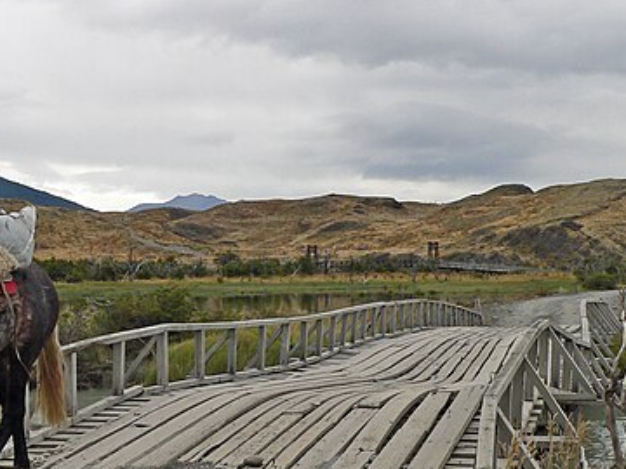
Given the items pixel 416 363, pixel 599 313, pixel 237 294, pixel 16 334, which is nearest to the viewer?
pixel 16 334

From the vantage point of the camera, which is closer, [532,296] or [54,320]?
[54,320]

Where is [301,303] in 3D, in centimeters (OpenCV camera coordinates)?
(-48, 290, 4194)

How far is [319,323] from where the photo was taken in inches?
735

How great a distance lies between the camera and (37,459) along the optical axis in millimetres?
8402

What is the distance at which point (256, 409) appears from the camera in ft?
35.9

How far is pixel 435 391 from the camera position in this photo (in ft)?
39.6

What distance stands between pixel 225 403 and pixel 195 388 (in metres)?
2.01

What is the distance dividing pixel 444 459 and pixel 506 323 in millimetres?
29324

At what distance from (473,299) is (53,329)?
42221mm

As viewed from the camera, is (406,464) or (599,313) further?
(599,313)

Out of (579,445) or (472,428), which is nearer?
(579,445)

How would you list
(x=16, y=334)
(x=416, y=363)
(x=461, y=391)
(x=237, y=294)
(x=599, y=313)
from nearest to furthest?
(x=16, y=334)
(x=461, y=391)
(x=416, y=363)
(x=599, y=313)
(x=237, y=294)

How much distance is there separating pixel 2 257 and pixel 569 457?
15.6 feet

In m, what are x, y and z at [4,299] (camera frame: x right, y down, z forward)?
(-2.17, 0.46, 6.95)

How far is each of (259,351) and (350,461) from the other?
274 inches

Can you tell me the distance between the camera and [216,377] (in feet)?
46.1

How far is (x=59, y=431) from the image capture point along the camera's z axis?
9612 millimetres

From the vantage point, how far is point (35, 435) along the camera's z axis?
9258 mm

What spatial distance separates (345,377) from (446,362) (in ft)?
12.1

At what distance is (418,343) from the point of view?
21.4 metres

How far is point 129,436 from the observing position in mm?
9252

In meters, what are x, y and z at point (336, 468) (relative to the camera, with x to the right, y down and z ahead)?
(0.19, 1.93, 8.14)
